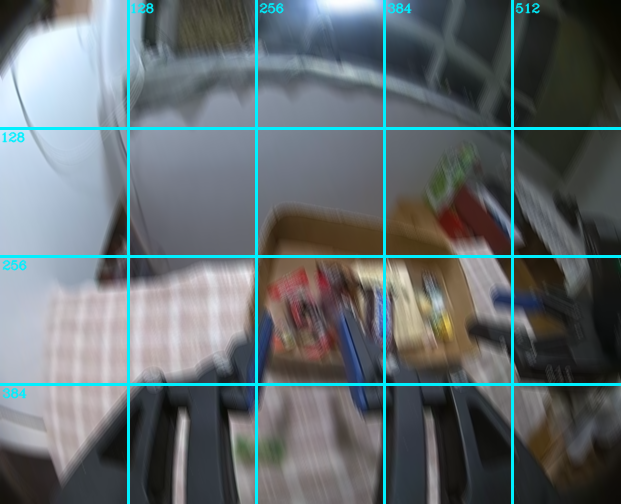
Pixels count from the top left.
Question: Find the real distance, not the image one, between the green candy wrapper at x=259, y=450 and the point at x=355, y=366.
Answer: About 0.183 m.

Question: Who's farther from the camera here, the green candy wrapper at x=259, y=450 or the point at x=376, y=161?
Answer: The point at x=376, y=161.

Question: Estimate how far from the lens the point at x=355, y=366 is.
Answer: About 0.078 m.

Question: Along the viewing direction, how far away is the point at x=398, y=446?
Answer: About 0.042 m.

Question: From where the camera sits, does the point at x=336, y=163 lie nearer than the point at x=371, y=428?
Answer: No.

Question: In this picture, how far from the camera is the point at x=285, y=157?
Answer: About 0.634 m.

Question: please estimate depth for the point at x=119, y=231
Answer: About 0.578 m.

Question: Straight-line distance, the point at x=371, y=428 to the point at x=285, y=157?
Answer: About 0.649 m.

